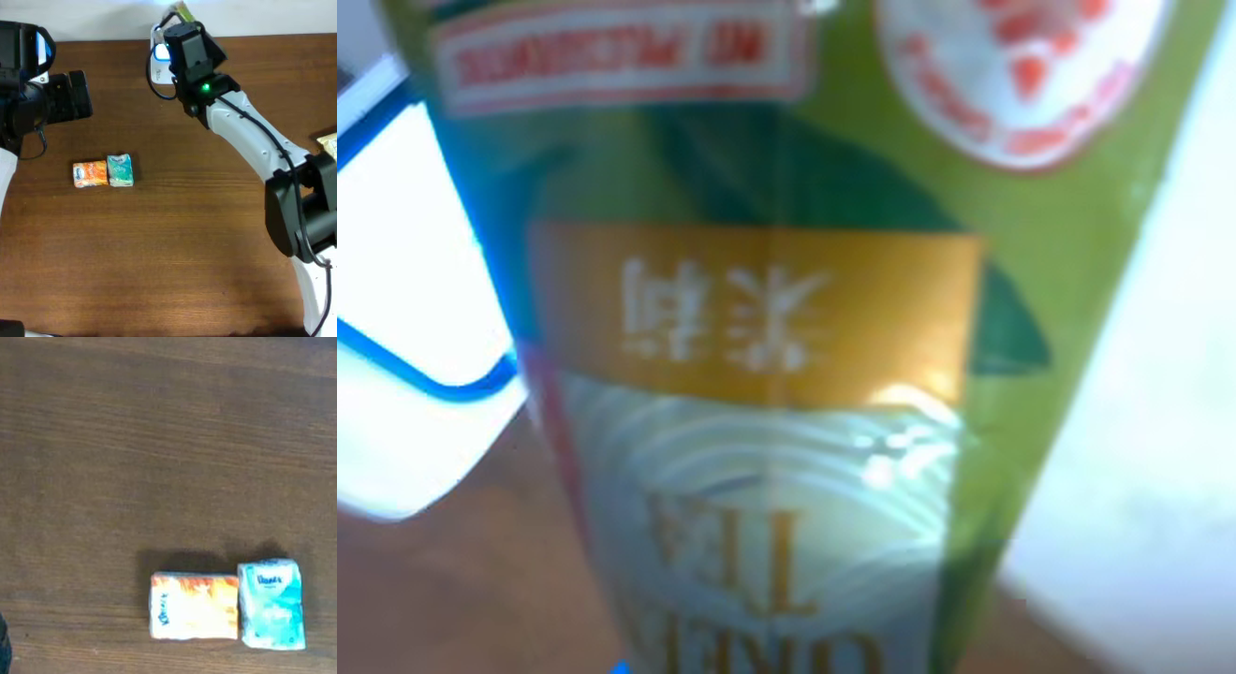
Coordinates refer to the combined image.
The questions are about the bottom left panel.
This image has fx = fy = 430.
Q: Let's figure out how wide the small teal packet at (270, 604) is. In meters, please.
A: approx. 0.053 meters
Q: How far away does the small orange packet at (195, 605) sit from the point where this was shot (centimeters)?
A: approx. 36.1 centimeters
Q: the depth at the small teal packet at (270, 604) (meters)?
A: approx. 0.363 meters
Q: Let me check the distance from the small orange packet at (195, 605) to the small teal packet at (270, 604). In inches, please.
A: approx. 2.5 inches
